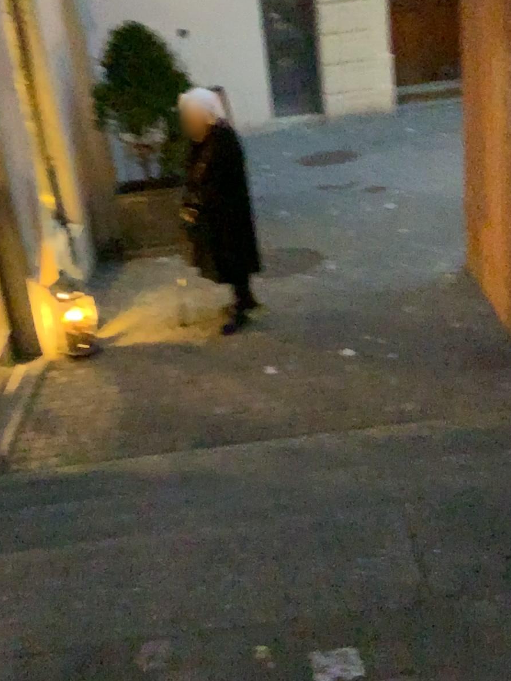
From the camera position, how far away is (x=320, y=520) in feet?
7.88

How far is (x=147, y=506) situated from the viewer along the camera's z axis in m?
2.79

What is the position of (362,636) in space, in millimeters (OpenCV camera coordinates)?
(228, 624, 1968)

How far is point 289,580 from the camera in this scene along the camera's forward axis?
7.14ft

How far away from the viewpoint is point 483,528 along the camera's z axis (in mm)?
2272

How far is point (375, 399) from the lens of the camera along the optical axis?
471cm

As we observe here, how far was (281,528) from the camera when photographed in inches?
94.5

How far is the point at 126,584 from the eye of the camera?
2235 millimetres

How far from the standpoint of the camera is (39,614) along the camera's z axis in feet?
7.14

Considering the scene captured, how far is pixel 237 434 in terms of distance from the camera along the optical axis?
4391 mm
